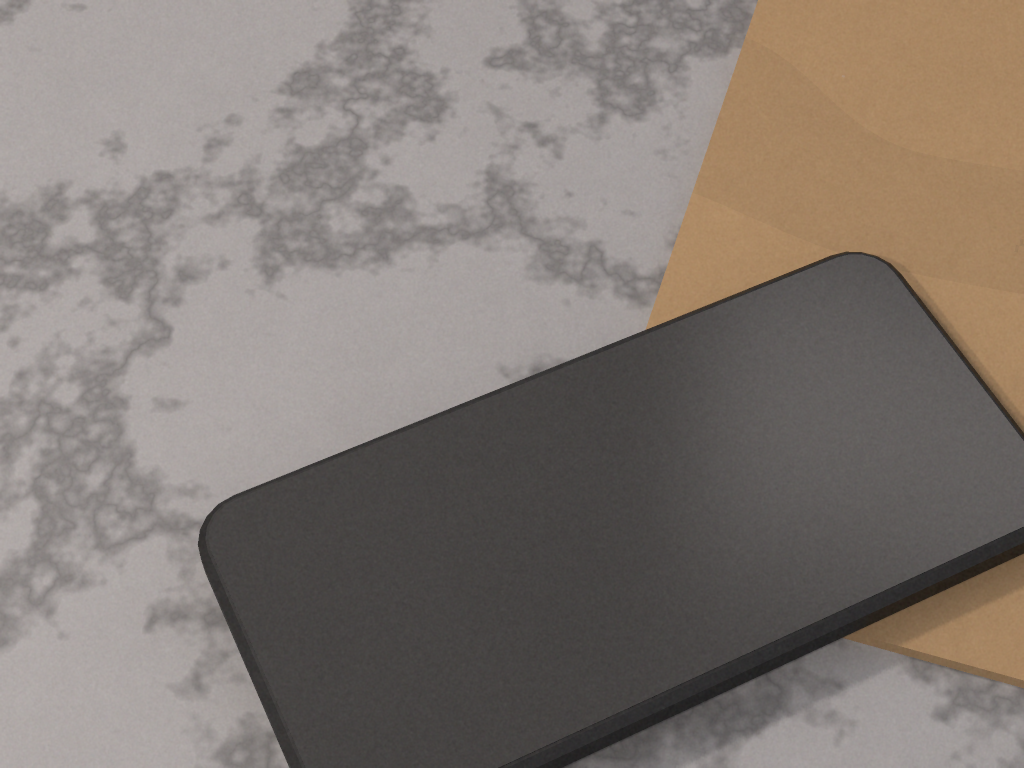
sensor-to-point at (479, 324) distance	13.2 inches
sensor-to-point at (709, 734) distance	11.4 inches
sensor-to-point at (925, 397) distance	12.3 inches
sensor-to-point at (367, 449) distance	12.1 inches
